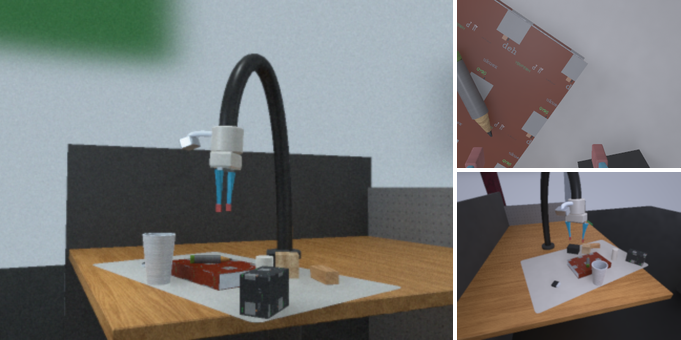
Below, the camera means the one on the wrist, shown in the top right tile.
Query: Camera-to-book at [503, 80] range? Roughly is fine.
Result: about 261 mm
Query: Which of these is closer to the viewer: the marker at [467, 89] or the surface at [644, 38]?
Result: the marker at [467, 89]
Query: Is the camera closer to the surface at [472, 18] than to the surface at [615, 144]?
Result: yes
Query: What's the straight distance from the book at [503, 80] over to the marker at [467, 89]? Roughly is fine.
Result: about 35 mm
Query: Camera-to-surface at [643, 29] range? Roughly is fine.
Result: about 285 mm
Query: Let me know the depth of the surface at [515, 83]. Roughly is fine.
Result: about 263 mm
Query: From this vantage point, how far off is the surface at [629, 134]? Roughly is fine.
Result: about 317 mm
